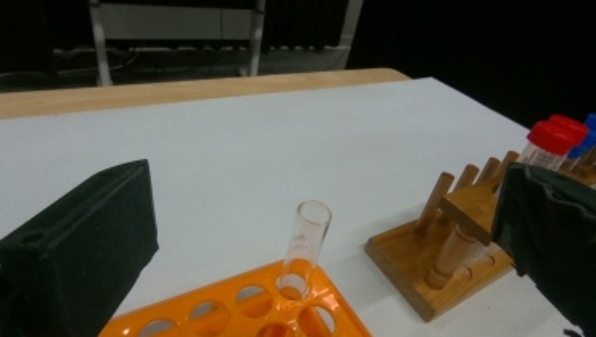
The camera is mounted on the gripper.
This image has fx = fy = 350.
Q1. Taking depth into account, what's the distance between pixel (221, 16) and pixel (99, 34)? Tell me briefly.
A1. The distance of pixel (221, 16) from pixel (99, 34) is about 0.56 metres.

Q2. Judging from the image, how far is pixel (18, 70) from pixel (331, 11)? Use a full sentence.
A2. In the real scene, pixel (18, 70) and pixel (331, 11) are separated by 1.94 metres, point to point.

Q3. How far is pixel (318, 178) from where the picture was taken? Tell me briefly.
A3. Measured from the camera, pixel (318, 178) is 0.34 metres away.

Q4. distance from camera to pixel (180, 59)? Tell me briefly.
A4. The camera sees pixel (180, 59) at a depth of 2.04 metres.

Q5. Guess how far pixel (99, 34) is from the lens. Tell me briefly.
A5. Pixel (99, 34) has a depth from the camera of 1.43 metres.

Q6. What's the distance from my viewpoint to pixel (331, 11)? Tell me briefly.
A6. Pixel (331, 11) appears at a camera distance of 2.51 metres.

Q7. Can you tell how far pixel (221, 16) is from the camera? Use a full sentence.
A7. As far as I can tell, pixel (221, 16) is 1.68 metres from the camera.

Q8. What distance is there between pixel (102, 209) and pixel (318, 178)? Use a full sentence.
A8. A string stretched from pixel (102, 209) to pixel (318, 178) would measure 0.28 metres.

